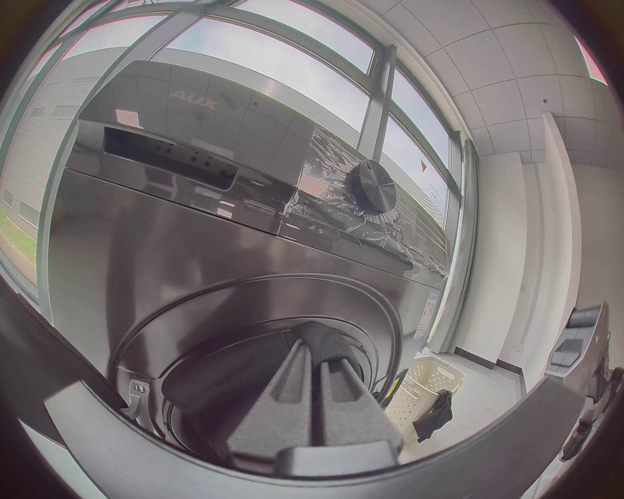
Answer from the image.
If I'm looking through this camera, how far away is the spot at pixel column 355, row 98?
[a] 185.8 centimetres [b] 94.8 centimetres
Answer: [b]
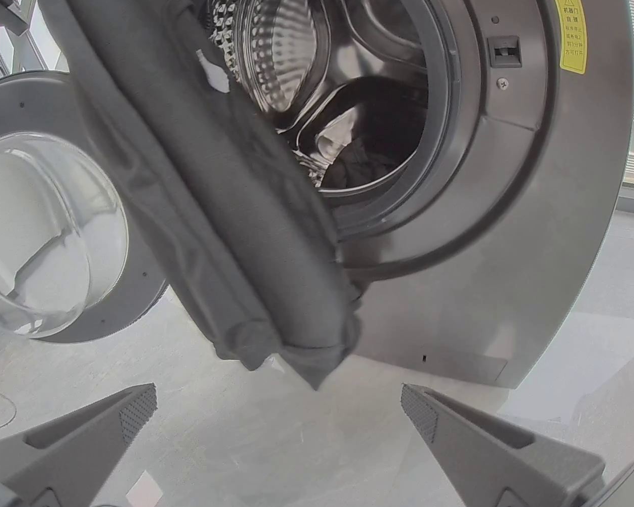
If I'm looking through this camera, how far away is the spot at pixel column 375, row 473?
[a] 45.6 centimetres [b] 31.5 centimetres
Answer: [b]
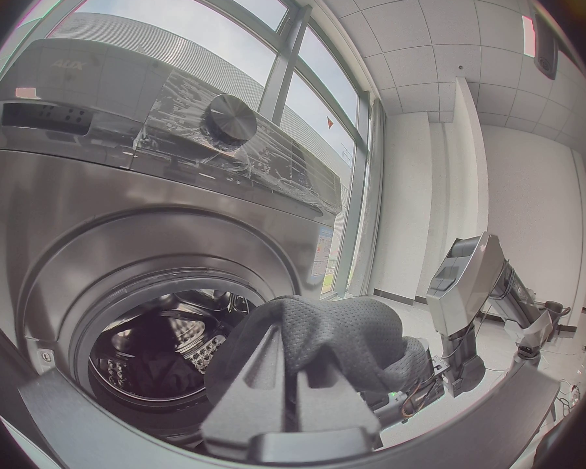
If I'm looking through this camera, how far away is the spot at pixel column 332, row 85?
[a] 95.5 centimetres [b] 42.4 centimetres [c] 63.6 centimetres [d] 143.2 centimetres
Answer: [d]
